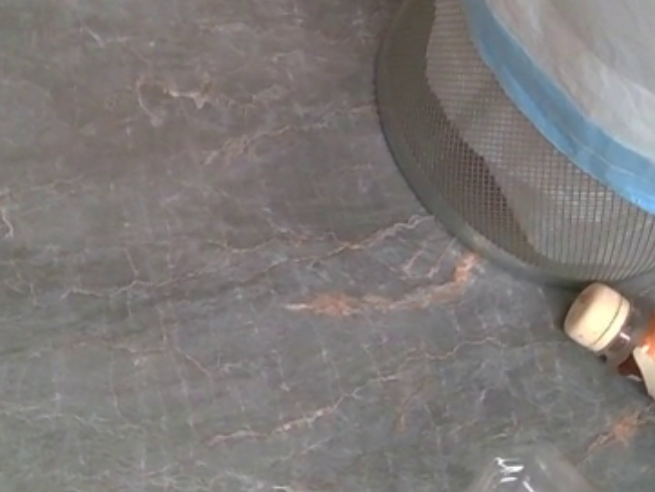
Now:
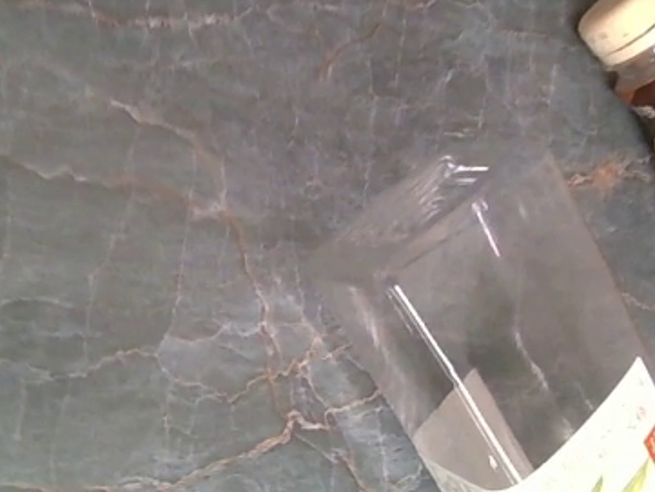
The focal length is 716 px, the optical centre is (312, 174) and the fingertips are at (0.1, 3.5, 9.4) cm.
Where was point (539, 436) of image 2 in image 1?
out of view
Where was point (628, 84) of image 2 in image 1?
[613, 361]
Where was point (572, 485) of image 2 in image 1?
out of view
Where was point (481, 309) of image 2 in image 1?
out of view
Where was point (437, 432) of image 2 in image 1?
out of view
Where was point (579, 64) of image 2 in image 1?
[575, 352]
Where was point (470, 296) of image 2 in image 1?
out of view
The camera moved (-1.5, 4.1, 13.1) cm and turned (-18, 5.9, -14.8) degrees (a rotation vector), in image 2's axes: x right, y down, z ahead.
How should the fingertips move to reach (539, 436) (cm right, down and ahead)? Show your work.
Same point in image 1: out of view, so can't triangulate
Estimated depth ≈ 19.2 cm
Right of the camera = (x - centre x) · depth / focal length = (539 - 312) · 19.2 / 716 = 6.1 cm
Down from the camera = (y - centre y) · depth / focal length = (436 - 174) · 19.2 / 716 = 7.0 cm
From the fingertips = (right, down, depth) - fingertips = (6.1, 7.0, 19.2) - (0.1, 3.5, 9.4) = (6.0, 3.5, 9.8) cm
Between the fingers? no
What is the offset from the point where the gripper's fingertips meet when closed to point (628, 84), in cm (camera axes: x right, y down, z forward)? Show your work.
Same point in image 1: (613, 361)
Lens distortion: small
Corrected for the turn = (613, 361) rotated by (18, -5.9, 14.8) degrees = (494, 188)
Parallax in x = 494 - 628 = -134 px
Pixels from centre = 494 - 312 = 182 px
Depth = (focal length · move right - pixels from centre · move ahead) / parallax = (716 · (-1.5) - 182 · 13.1) / (-134) = (-1074 - 2384.2) / (-134) = -3458.2 / (-134) = 25.8 cm
Right of the camera = (x - centre x) · depth / focal length = (628 - 312) · 25.8 / 716 = 11.4 cm
Down from the camera = (y - centre y) · depth / focal length = (84 - 174) · 25.8 / 716 = -3.2 cm
From the fingertips = (right, down, depth) - fingertips = (11.4, -3.2, 25.8) - (0.1, 3.5, 9.4) = (11.3, -6.7, 16.4) cm
Between the fingers? no
